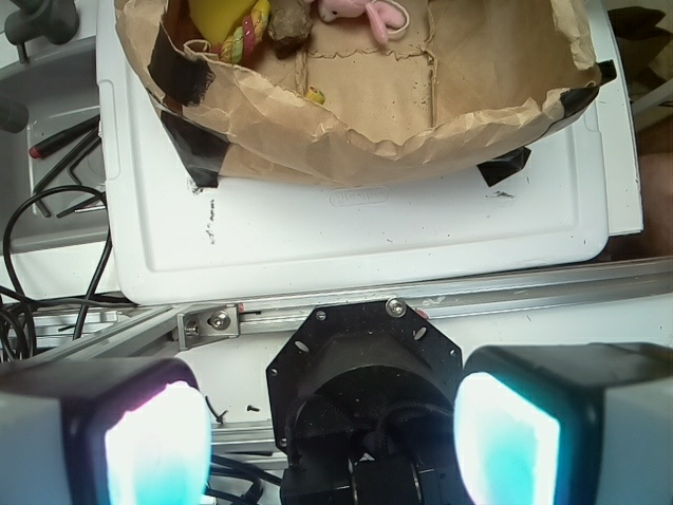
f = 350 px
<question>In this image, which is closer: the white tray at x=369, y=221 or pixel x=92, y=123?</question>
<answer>The white tray at x=369, y=221.</answer>
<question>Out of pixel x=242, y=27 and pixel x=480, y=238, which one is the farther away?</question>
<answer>Pixel x=480, y=238.</answer>
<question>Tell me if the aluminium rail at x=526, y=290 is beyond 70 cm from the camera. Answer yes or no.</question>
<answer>No.</answer>
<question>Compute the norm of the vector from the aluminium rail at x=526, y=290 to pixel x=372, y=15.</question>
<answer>Roughly 25.4 cm.</answer>
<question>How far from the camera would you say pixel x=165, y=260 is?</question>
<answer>Roughly 28.7 cm.</answer>
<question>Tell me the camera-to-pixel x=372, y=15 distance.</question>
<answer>Roughly 26.5 cm.</answer>
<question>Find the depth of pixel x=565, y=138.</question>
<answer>Roughly 29.1 cm.</answer>
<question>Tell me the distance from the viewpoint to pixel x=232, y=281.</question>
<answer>Roughly 28.6 cm.</answer>
